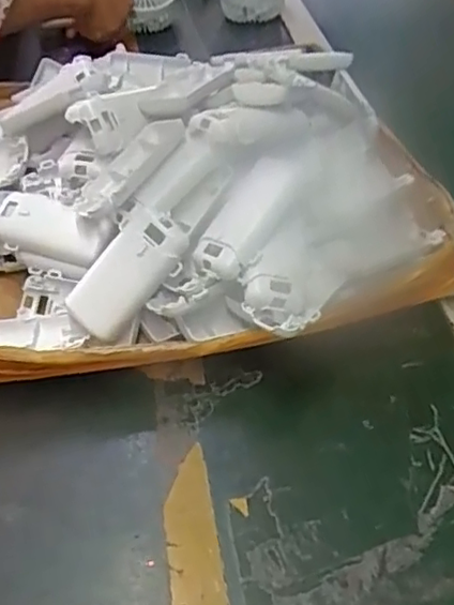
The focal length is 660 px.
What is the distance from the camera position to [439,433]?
1.442ft

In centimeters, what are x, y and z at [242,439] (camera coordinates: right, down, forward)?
(1.0, 9.0, 43.4)

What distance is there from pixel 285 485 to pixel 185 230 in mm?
182

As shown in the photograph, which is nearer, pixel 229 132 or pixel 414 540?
pixel 414 540

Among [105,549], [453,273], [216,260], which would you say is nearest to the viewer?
[105,549]

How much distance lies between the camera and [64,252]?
18.91 inches

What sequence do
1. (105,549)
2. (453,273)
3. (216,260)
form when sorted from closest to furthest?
(105,549)
(216,260)
(453,273)

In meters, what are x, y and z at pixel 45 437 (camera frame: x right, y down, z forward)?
(-0.122, 0.091, 0.437)

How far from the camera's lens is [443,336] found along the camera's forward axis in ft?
1.629

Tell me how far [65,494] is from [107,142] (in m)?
0.248

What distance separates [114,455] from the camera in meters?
0.427

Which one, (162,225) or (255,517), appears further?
(162,225)

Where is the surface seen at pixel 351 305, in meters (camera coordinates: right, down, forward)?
(0.086, 0.002, 0.464)

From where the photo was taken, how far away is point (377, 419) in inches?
17.64

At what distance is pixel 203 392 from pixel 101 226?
5.54 inches

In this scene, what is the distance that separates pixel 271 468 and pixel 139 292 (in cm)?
14.6

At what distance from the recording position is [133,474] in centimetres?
41.4

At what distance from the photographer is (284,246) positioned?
1.430 ft

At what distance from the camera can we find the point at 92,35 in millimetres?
832

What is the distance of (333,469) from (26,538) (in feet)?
0.630

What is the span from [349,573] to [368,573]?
0.011 meters

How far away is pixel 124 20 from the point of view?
2.691 ft
